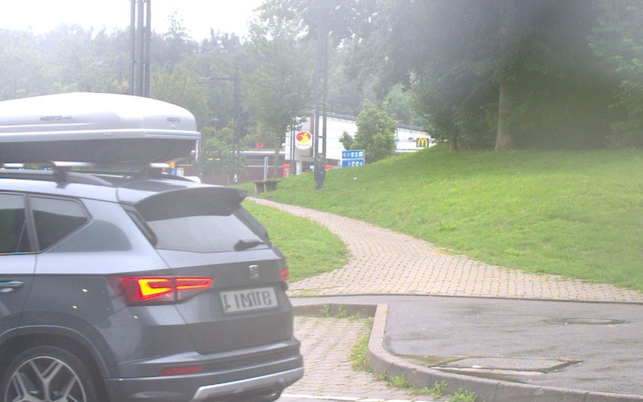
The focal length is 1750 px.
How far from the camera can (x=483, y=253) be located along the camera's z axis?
26.6 meters

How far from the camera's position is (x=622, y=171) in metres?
37.5

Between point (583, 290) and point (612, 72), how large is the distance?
2871 centimetres

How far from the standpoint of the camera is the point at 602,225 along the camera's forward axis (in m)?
28.5

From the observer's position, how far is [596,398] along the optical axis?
1132 cm

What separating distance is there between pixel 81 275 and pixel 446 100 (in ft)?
148

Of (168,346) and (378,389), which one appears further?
(378,389)

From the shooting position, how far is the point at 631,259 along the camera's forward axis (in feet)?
86.2

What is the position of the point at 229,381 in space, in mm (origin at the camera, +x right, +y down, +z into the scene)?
(-474, 920, 8963)

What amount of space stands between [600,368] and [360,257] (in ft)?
41.1

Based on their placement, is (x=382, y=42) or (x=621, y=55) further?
(x=382, y=42)

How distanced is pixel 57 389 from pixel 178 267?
908 mm

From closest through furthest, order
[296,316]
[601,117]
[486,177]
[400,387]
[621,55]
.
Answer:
[296,316] < [400,387] < [486,177] < [621,55] < [601,117]

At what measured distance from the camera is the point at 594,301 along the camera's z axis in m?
19.5

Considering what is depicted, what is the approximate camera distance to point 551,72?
46.9 m

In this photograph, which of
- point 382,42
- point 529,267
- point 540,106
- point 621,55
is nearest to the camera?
point 529,267

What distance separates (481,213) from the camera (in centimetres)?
3163

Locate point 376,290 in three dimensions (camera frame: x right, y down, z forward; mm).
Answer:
(674, 1096, 21649)

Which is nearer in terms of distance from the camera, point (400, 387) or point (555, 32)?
point (400, 387)

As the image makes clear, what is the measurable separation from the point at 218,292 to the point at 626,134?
41.6 metres

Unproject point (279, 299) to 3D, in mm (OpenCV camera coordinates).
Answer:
(-224, 526, 9394)

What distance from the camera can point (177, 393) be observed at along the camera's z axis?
349 inches

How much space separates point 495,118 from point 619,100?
3534 millimetres
